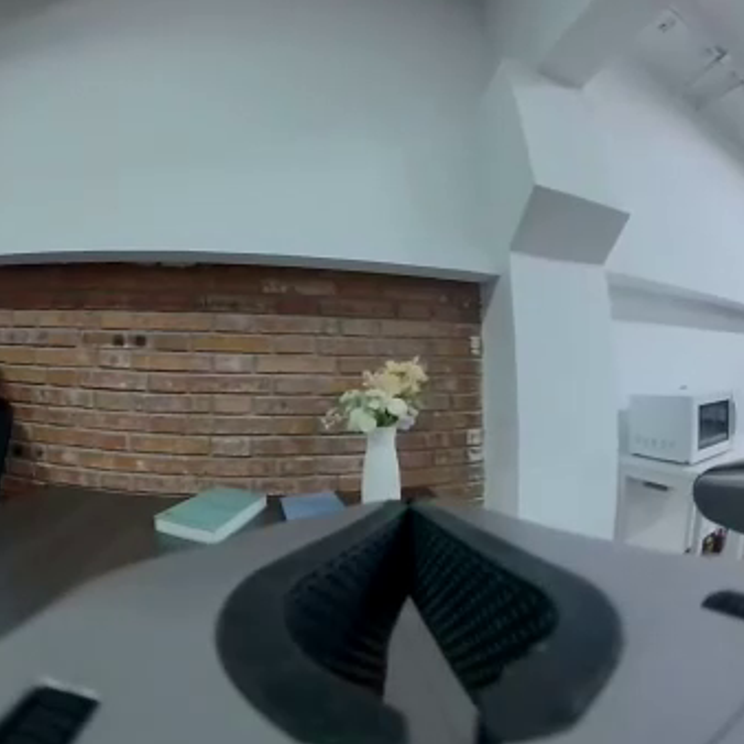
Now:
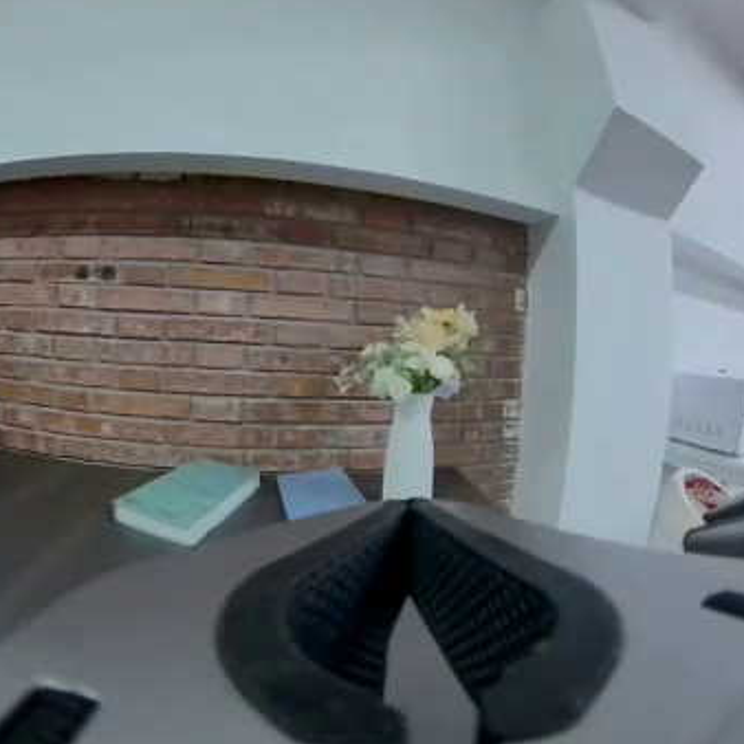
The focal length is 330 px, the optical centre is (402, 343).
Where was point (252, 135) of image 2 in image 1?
[250, 235]
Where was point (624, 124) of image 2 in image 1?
[545, 196]
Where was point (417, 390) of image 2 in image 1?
[380, 425]
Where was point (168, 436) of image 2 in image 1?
[191, 469]
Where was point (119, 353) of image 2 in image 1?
[151, 404]
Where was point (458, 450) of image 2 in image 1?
[431, 472]
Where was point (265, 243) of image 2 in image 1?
[264, 314]
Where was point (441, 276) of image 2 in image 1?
[407, 331]
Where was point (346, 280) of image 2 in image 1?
[330, 340]
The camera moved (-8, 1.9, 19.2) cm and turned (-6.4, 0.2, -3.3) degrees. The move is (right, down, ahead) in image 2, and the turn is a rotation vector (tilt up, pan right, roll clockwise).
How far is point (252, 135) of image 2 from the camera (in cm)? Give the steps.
Same point in image 1: (250, 235)
Lens distortion: too large to triangulate
Depth by eye ≈ 53.8 cm
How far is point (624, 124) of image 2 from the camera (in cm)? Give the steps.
Same point in image 1: (545, 196)
Lens distortion: too large to triangulate
Depth by eye ≈ 56.9 cm
